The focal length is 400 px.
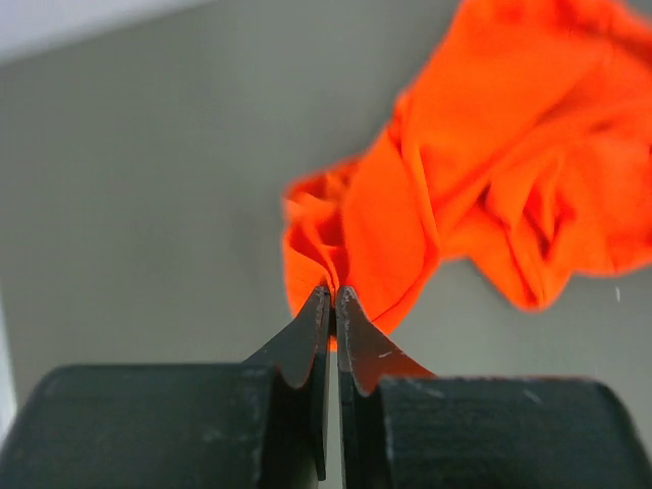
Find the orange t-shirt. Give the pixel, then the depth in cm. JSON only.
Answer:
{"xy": [489, 153], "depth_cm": 32.5}

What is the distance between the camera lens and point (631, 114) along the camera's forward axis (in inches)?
12.85

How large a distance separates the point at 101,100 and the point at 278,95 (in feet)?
0.634

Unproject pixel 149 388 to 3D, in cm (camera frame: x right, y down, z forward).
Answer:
(-1.5, 1.2, 3.3)

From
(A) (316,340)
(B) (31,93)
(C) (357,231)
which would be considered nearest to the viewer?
(A) (316,340)

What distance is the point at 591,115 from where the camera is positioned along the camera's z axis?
0.322m

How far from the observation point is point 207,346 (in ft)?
1.266

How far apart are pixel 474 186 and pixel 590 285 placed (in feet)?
0.487

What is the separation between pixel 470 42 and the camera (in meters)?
0.342

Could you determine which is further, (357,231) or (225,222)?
(225,222)

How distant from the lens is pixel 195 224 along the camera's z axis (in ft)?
1.305

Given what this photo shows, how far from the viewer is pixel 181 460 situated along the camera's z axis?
0.030m

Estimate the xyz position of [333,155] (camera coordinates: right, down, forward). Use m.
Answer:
(0.002, -0.088, 0.390)

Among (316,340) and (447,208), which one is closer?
(316,340)

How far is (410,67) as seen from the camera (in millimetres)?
390

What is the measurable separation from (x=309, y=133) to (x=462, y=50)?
156mm

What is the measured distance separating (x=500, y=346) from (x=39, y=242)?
0.475 m

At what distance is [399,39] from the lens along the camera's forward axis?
1.293 ft
